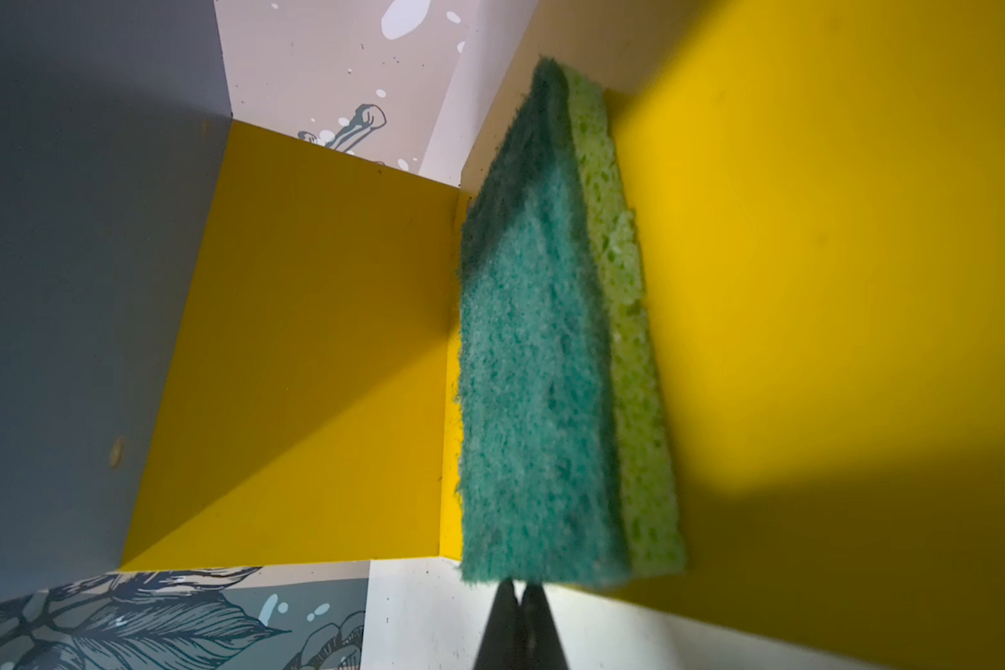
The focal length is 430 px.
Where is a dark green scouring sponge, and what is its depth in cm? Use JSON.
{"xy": [567, 490], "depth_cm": 8.2}
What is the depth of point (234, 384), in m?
0.189
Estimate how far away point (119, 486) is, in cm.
15.0
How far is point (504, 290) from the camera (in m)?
0.120
